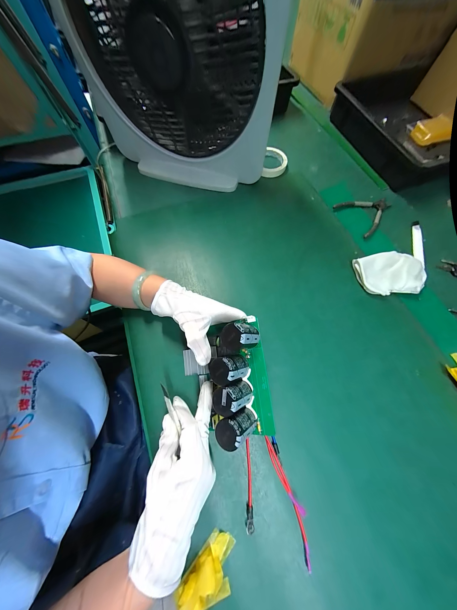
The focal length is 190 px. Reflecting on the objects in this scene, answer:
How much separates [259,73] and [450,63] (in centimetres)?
71.5

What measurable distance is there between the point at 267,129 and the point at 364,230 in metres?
0.302

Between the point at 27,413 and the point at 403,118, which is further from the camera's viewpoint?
the point at 403,118

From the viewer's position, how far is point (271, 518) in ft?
0.866

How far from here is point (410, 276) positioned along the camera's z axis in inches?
14.92

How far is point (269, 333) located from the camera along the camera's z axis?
0.353 metres

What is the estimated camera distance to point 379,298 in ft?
1.247

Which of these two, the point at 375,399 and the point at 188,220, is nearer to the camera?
the point at 375,399

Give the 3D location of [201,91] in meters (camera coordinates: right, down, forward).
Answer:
(-0.046, -0.358, 0.324)

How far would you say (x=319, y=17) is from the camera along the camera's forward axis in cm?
57.3

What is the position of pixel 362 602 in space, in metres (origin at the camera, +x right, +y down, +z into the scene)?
(0.165, 0.365, 0.237)

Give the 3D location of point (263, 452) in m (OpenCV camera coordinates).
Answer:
(0.053, 0.221, 0.288)

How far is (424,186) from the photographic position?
48.9cm

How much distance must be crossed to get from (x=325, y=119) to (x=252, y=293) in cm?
72.1

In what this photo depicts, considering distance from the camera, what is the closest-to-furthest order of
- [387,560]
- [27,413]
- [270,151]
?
[27,413] < [387,560] < [270,151]

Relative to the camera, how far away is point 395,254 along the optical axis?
1.294ft

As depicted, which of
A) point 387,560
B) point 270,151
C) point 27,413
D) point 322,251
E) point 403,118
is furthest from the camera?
point 403,118

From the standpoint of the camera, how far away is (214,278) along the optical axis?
40.2 cm

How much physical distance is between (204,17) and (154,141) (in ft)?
0.731

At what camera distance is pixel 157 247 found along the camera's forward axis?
0.422 m

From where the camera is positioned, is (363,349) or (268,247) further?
(268,247)

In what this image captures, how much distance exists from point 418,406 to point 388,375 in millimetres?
56

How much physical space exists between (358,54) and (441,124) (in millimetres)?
293
